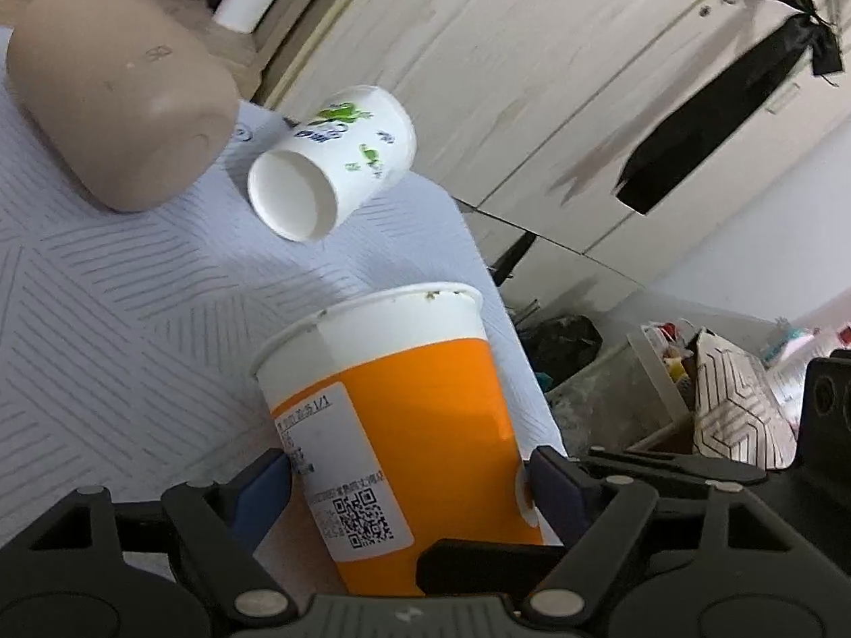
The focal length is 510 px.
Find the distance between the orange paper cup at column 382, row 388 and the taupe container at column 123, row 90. around 0.14 m
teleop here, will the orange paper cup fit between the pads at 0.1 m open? yep
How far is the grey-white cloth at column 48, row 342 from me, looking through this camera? around 0.14 m
